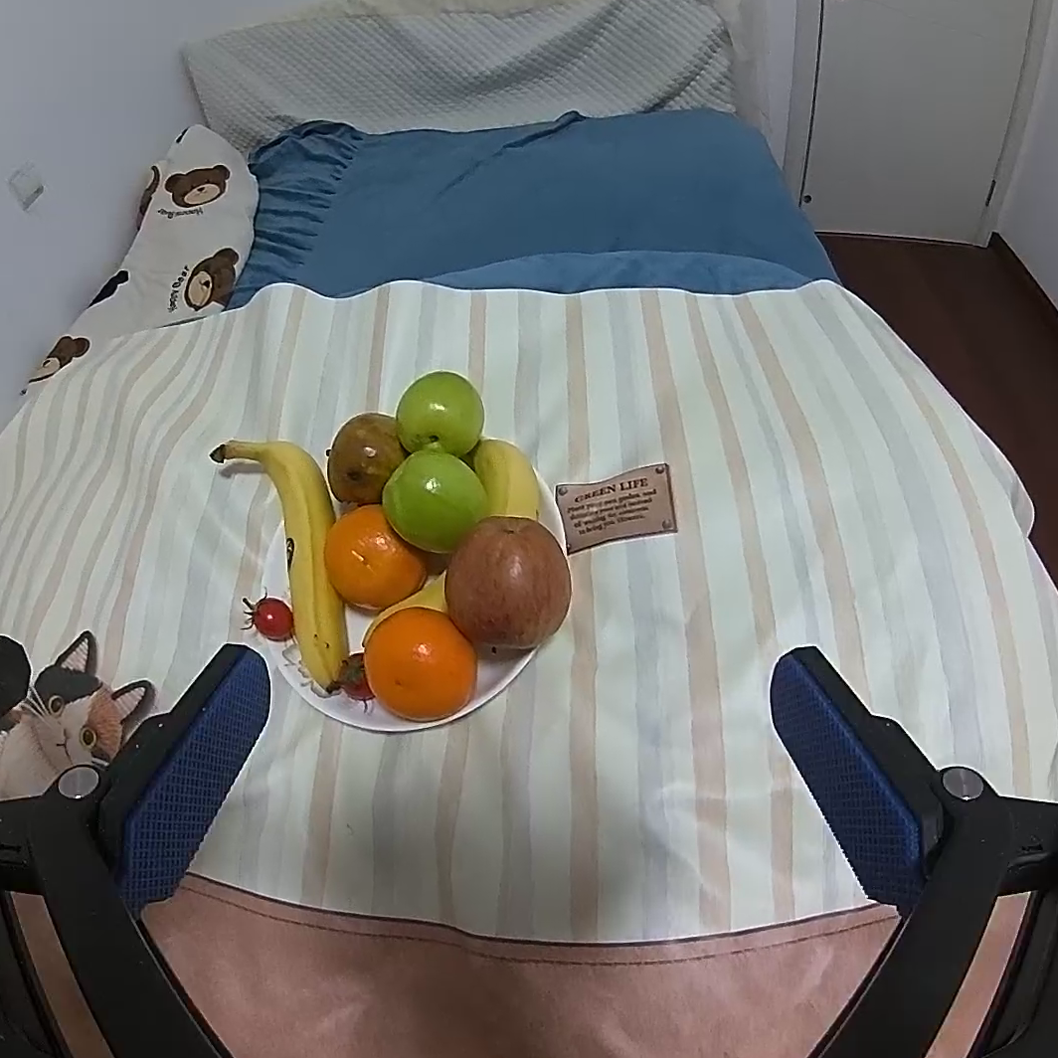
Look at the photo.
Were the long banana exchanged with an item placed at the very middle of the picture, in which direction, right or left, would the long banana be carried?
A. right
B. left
A. right
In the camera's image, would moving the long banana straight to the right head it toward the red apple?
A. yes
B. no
A. yes
